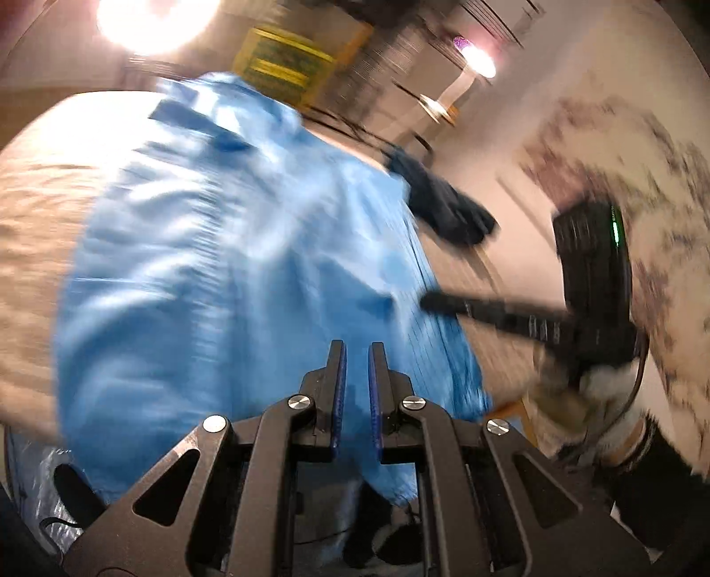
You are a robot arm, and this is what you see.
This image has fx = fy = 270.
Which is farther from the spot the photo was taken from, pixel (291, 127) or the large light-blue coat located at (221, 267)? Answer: Pixel (291, 127), it's more distant.
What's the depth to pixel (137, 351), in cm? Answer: The camera is 14.1 cm from pixel (137, 351).
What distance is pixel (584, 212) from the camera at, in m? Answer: The depth is 0.135 m.
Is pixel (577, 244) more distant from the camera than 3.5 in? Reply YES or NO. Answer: YES.
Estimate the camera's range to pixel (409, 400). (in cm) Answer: The camera is 8.3 cm from pixel (409, 400).
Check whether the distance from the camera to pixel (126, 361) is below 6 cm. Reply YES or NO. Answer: NO.
